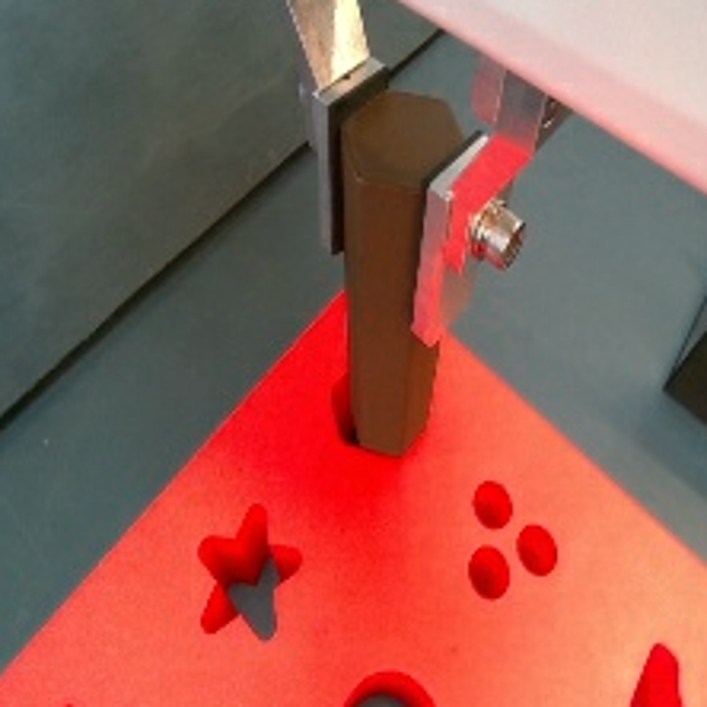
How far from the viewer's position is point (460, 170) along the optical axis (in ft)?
0.375

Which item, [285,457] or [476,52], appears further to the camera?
[476,52]

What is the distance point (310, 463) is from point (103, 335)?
157 mm

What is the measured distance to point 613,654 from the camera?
0.169 meters

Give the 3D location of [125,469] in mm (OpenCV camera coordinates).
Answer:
(-115, 44, 251)

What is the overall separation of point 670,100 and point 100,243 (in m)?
0.280

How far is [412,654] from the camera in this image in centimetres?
17.0

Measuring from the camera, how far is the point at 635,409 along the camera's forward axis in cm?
26.8

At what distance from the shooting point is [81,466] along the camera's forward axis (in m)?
0.251

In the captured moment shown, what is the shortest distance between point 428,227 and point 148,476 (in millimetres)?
190

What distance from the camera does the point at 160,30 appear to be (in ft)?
0.936

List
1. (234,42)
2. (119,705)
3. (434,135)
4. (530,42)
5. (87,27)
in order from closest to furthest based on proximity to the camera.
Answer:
1. (530,42)
2. (434,135)
3. (119,705)
4. (87,27)
5. (234,42)

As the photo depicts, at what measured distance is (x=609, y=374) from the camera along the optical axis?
0.910 feet

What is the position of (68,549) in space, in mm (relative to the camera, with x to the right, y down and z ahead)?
(-134, 69, 233)

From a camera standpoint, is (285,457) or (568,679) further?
(285,457)

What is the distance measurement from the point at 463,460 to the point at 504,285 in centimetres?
13.0

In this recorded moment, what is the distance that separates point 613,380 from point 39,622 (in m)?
0.300

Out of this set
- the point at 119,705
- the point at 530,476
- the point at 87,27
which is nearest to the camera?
the point at 119,705

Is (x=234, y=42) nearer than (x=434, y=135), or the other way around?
(x=434, y=135)

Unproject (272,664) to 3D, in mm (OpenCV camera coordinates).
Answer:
(-28, 80, 168)

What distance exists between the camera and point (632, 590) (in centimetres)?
17.8

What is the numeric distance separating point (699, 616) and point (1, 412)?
0.317m

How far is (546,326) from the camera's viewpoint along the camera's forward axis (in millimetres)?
291
